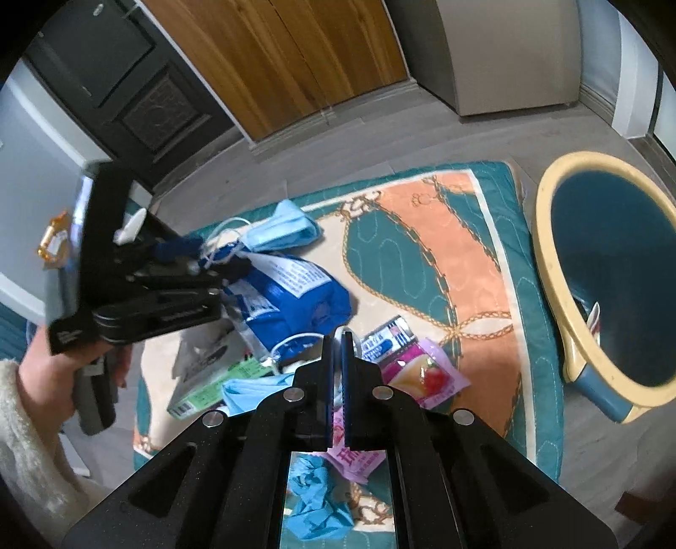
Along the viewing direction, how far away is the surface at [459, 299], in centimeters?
19.2 centimeters
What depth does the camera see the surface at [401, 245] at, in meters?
0.236 meters
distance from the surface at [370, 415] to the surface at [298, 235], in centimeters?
20.9 centimeters
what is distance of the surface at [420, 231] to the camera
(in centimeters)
23.2 centimeters
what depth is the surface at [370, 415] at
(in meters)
0.074 meters
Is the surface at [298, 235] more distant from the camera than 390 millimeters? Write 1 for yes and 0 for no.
0
